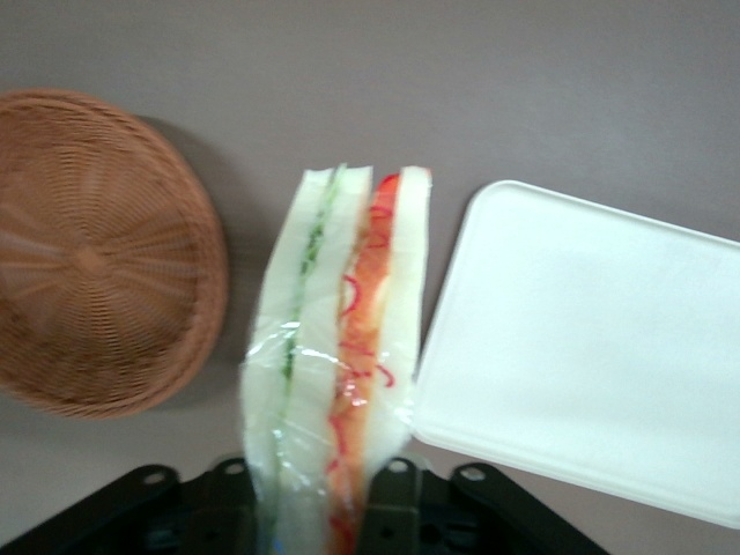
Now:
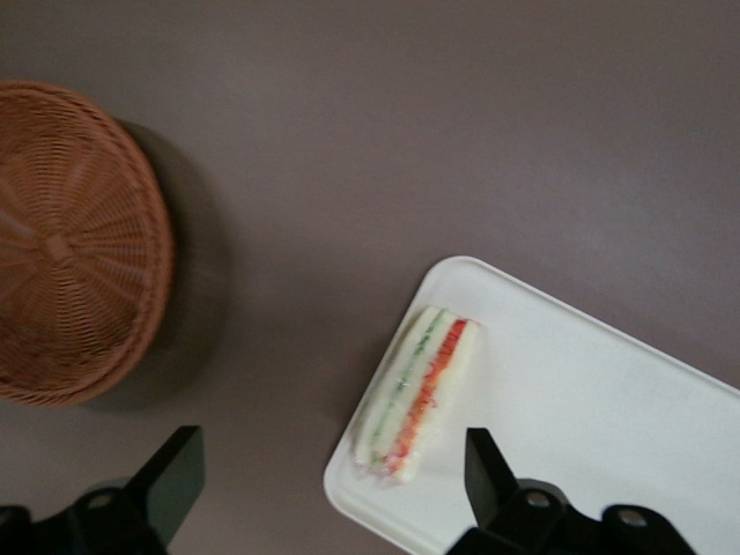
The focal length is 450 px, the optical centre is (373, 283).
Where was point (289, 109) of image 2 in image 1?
[301, 70]
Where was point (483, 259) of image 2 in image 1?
[521, 180]
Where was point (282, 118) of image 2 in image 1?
[296, 80]
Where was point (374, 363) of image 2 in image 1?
[433, 300]
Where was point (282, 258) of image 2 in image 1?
hidden
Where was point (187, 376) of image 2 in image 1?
hidden
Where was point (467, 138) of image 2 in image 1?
[484, 66]
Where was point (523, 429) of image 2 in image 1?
[580, 327]
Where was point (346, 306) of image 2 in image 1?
hidden
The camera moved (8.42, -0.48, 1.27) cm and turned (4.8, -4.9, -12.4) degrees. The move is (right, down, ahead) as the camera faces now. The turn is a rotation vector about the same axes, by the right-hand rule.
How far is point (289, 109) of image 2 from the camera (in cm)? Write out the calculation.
Match in image 1: (301, 70)
Lens distortion: small
Corrected for the turn = (301, 70) rotated by (-4.8, 4.9, 12.4) degrees = (383, 109)
Parallax in x = 383 - 289 = 94 px
Pixels from centre = 383 - 373 = 10 px
Depth = (focal length * move right - pixels from centre * move ahead) / parallax = (450 * 8.42 - 10 * 1.27) / 94 = (3789 - 12.7) / 94 = 3776.3 / 94 = 40.2 cm
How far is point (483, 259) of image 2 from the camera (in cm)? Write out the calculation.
Match in image 1: (521, 180)
Lens distortion: small
Corrected for the turn = (521, 180) rotated by (-4.8, 4.9, 12.4) degrees = (578, 255)
Parallax in x = 578 - 483 = 95 px
Pixels from centre = 578 - 373 = 205 px
Depth = (focal length * move right - pixels from centre * move ahead) / parallax = (450 * 8.42 - 205 * 1.27) / 95 = (3789 - 260.35) / 95 = 3528.65 / 95 = 37.1 cm
